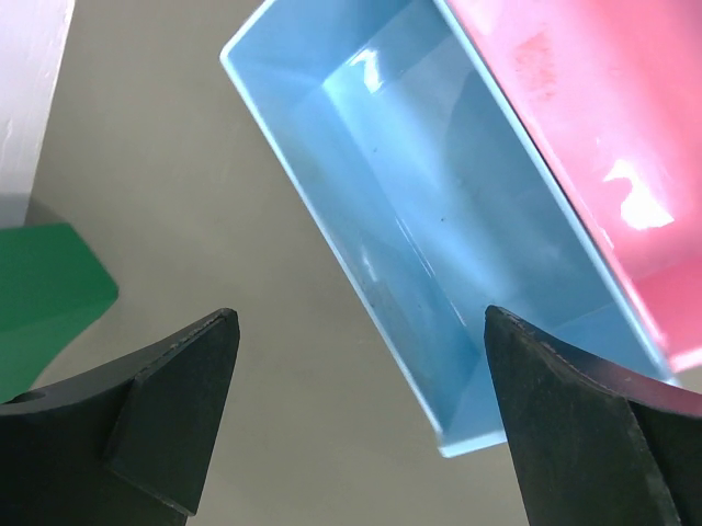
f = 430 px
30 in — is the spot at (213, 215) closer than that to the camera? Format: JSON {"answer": true}
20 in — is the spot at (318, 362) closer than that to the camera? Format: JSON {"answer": true}
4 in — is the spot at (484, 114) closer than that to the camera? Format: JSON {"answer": false}
